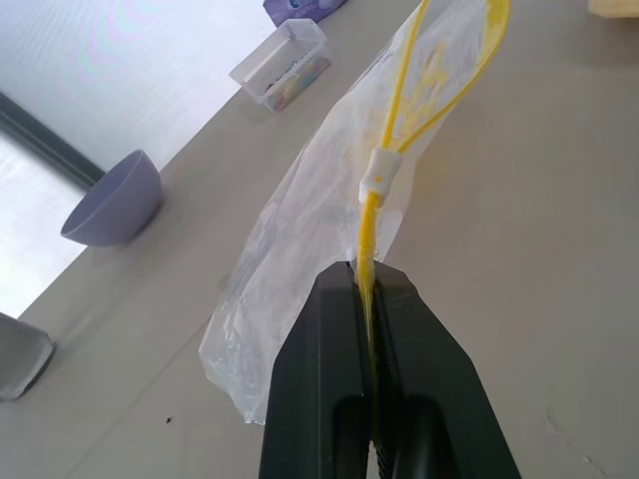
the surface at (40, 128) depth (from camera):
72.1cm
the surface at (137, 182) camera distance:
45.4cm
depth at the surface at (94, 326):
40.4cm
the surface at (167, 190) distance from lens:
55.6cm
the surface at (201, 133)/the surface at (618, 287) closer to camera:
The surface at (618, 287)
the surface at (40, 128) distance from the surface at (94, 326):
52.1cm
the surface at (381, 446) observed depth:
6.8cm
